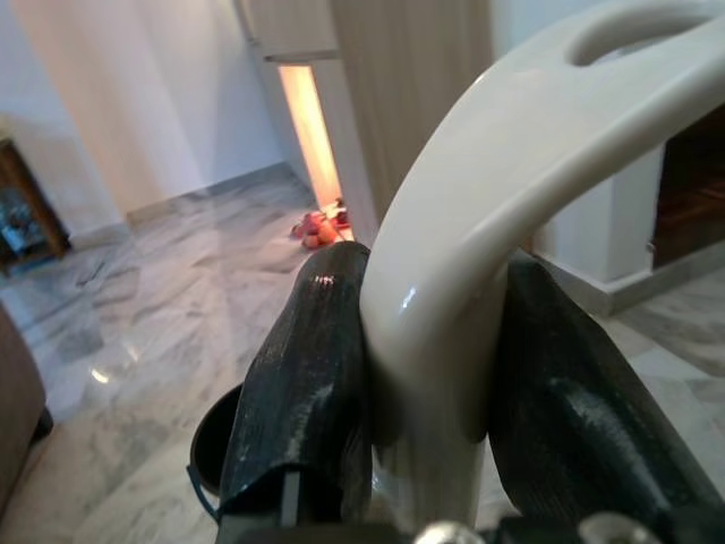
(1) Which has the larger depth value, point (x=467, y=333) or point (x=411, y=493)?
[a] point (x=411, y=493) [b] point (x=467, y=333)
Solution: a
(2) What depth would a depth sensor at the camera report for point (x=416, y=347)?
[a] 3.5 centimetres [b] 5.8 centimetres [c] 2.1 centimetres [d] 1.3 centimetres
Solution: b
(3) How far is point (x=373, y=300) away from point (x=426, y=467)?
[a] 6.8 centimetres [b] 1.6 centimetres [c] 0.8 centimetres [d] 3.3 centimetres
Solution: d
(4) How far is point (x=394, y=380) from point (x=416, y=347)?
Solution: 0.7 centimetres.
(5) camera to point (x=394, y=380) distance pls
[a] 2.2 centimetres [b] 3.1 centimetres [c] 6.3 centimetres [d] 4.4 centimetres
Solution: c
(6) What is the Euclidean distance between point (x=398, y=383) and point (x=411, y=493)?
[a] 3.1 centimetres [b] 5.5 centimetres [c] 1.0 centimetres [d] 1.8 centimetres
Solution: a
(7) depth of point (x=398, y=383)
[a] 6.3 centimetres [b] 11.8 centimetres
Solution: a
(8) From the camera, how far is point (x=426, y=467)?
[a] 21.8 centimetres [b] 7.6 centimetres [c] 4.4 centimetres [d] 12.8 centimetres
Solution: b
